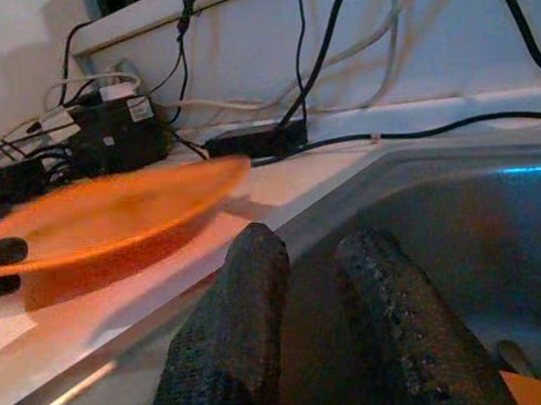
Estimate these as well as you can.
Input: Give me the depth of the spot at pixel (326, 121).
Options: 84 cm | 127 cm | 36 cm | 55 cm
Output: 55 cm
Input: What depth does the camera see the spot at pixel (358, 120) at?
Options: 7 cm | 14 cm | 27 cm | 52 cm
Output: 52 cm
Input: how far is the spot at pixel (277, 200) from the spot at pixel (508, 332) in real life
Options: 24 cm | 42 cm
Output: 24 cm
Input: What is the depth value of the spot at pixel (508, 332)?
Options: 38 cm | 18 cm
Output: 38 cm
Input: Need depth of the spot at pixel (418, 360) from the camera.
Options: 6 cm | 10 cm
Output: 6 cm
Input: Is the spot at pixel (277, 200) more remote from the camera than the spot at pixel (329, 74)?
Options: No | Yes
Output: No
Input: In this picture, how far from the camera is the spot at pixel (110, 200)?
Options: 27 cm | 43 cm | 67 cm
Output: 43 cm
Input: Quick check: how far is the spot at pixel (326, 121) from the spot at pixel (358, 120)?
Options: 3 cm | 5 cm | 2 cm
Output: 5 cm
